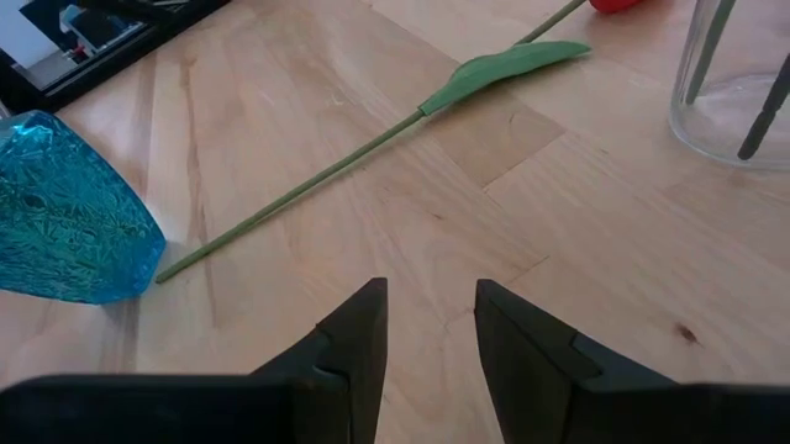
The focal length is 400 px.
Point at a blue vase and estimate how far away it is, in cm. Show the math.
Pixel: (80, 233)
Edge pixels: (82, 139), (82, 301)
Apparent span = 301 - 139 = 162 px
Physical span ≈ 8.6 cm
Depth = focal length × physical span / apparent span = 400 × 8.6 / 162 = 21.2 cm
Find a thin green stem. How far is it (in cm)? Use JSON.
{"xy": [289, 197], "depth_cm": 22.8}
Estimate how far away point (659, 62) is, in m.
0.186
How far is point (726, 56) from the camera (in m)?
0.173
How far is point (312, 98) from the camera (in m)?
0.294
